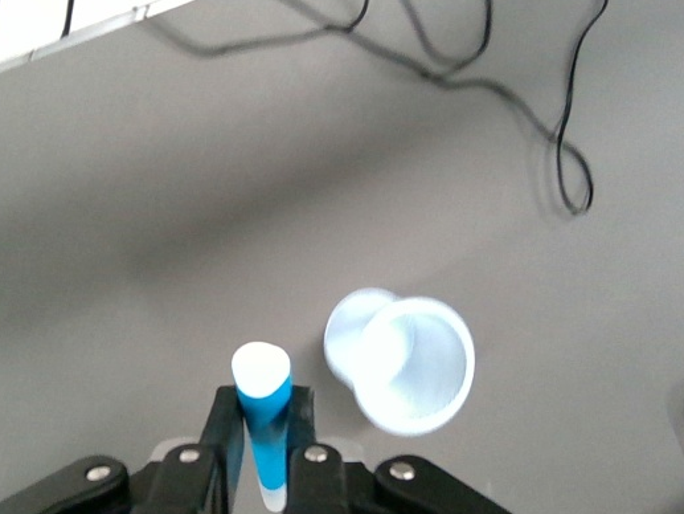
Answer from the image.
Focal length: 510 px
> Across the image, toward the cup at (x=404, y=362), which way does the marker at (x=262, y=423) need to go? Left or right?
right
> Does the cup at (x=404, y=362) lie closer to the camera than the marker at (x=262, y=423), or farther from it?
farther
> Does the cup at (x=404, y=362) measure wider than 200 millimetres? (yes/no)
no
